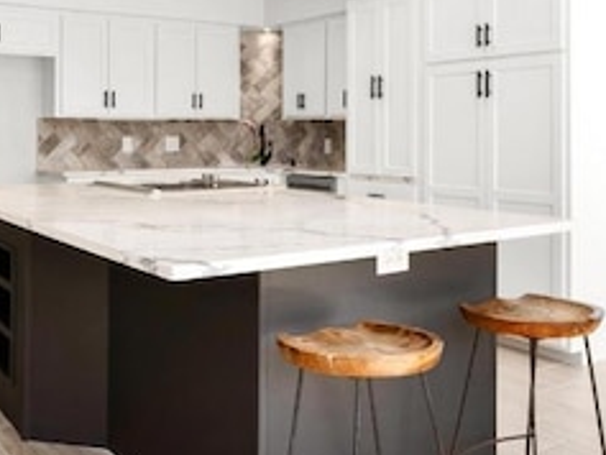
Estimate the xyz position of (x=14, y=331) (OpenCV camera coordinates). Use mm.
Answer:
(-1186, 416, 3418)

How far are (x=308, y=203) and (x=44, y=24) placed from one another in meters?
3.51

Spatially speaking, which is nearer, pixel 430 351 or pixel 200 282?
pixel 430 351

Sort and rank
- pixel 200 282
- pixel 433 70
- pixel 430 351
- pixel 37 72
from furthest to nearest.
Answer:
pixel 37 72 → pixel 433 70 → pixel 200 282 → pixel 430 351

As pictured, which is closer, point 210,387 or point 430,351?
point 430,351

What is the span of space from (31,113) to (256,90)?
6.45 feet

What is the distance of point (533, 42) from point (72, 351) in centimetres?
282

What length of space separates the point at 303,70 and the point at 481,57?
238cm

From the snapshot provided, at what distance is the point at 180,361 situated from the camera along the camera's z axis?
2.67 metres

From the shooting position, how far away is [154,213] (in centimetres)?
291

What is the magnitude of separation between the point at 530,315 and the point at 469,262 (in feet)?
1.28

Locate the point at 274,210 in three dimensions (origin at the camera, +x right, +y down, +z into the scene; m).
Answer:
(-0.10, -0.07, 3.01)

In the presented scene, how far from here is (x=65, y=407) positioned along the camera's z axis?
3.25 metres

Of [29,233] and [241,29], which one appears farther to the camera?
[241,29]

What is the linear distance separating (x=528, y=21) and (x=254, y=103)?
330 cm

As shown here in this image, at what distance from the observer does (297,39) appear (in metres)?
6.84

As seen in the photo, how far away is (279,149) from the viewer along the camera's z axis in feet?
24.5

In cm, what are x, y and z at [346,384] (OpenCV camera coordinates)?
(12, 45, 248)

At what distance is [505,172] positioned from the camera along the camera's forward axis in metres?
4.62

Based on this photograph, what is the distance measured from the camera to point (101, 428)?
3.23 metres

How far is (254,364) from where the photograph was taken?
2.30 m

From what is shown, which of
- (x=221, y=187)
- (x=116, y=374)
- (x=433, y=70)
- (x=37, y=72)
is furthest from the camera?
(x=37, y=72)

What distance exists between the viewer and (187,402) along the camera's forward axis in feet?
8.64
